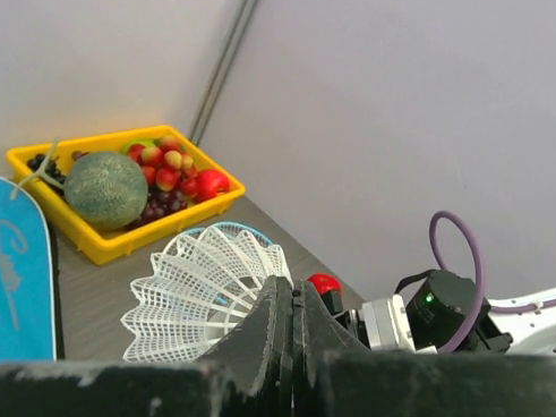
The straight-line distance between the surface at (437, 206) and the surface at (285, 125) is 0.375 m.
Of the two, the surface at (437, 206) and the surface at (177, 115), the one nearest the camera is the surface at (437, 206).
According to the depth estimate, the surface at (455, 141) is 0.811 m from the camera.
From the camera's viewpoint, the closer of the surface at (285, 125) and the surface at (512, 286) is the surface at (512, 286).
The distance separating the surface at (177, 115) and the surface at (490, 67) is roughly 0.675 m.
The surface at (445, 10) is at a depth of 0.774 m.
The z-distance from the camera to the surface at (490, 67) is 0.753 m.
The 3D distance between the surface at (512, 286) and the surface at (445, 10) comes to 0.515 m.
